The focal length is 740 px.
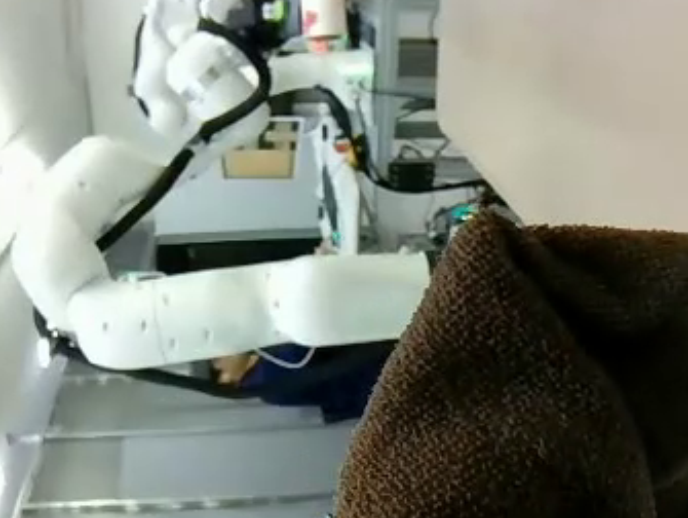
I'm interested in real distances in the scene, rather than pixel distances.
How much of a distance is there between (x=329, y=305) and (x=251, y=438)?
3.62m

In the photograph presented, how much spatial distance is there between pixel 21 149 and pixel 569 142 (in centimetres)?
386.0

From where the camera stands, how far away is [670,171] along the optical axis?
1.517 ft

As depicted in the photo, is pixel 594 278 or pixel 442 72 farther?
pixel 442 72

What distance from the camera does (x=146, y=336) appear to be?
3.006ft

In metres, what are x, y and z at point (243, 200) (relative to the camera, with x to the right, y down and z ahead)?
(-0.757, -0.449, 5.620)

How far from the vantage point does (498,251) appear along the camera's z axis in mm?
127

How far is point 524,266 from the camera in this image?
12.9 cm

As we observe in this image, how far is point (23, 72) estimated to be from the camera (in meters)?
3.89

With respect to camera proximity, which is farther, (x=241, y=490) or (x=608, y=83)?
(x=241, y=490)

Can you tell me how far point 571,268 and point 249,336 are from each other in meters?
0.80

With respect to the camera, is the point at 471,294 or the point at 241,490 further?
the point at 241,490

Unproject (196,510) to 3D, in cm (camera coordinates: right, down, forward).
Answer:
(-78.2, 130.9, 372.3)

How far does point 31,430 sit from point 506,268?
4.32 meters

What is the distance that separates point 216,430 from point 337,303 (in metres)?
3.69

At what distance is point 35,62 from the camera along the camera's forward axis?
13.314 feet

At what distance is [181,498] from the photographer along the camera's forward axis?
381.2cm

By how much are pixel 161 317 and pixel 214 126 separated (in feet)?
1.06

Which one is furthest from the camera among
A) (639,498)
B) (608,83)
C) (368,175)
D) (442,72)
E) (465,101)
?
(368,175)

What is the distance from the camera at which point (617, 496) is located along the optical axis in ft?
0.37

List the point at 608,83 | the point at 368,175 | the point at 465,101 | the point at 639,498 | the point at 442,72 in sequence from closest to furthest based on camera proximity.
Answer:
the point at 639,498, the point at 608,83, the point at 465,101, the point at 442,72, the point at 368,175

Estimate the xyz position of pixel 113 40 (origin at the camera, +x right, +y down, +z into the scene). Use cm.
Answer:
(-160.0, -156.3, 496.4)

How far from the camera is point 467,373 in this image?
12.0 centimetres
